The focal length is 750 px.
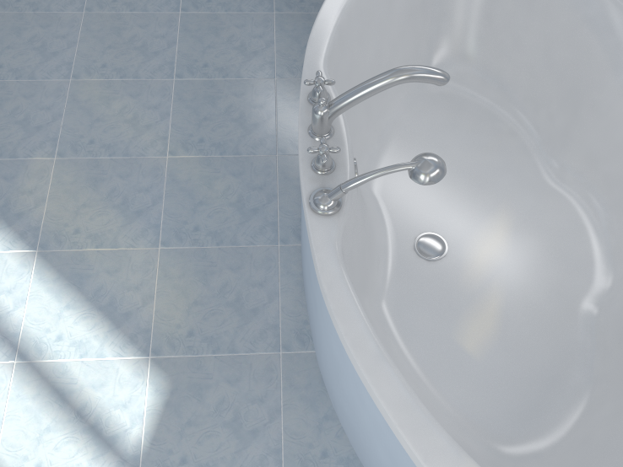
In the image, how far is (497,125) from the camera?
7.79 feet

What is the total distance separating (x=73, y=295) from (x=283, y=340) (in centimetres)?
58

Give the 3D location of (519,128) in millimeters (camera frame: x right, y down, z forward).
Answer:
(662, -334, 2357)

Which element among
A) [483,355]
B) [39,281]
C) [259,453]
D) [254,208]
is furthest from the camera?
[254,208]

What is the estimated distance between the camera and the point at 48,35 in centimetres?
259

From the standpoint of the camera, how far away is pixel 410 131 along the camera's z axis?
2.35 metres

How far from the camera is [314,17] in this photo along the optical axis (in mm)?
2678

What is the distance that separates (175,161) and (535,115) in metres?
1.13

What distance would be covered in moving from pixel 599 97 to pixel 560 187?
0.29 m

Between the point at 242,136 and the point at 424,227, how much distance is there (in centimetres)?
65

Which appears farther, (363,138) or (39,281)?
(363,138)

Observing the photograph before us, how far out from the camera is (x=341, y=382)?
1676 mm

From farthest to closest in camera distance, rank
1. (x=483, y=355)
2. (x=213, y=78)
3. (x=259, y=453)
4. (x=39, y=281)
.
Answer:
(x=213, y=78) → (x=39, y=281) → (x=483, y=355) → (x=259, y=453)

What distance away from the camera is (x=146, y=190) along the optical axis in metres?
2.22

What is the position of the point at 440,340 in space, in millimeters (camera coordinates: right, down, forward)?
(336, 279, 1939)

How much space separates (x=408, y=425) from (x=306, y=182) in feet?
1.95

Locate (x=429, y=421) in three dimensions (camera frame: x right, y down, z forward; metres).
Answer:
(0.22, 0.35, 1.38)

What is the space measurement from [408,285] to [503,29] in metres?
0.92

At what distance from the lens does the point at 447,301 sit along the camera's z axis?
201cm

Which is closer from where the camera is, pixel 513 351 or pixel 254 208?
pixel 513 351

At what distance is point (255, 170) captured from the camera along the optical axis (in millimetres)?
2275

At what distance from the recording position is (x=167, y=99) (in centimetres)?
243

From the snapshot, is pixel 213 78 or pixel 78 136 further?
pixel 213 78
